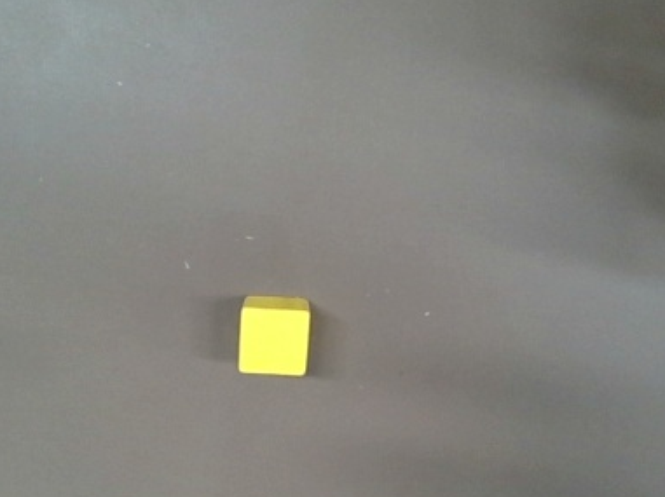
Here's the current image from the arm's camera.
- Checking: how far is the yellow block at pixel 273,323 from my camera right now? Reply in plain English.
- The yellow block at pixel 273,323 lies at roughly 48.5cm from the camera.
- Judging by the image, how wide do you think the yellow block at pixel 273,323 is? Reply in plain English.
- In reality, the yellow block at pixel 273,323 is 4.9cm wide.
